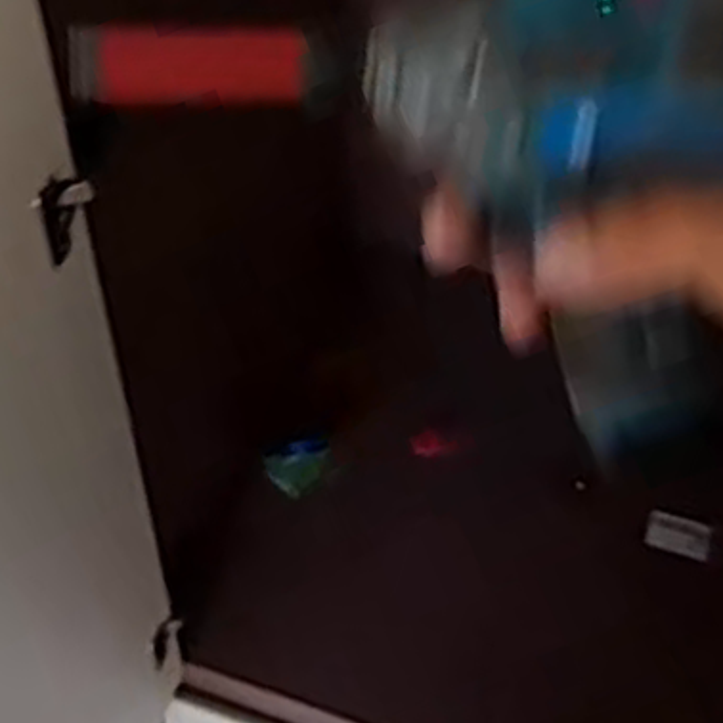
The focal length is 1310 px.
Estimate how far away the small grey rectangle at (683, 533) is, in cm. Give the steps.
Edges: (645, 527), (712, 546)
Actual size ≈ 7.1 cm
Apparent size = √((712 − 645)² + (546 − 527)²) = 70 px
Distance = focal length × actual size ÷ apparent size = 1310 × 7.1 ÷ 70 = 132.9 cm
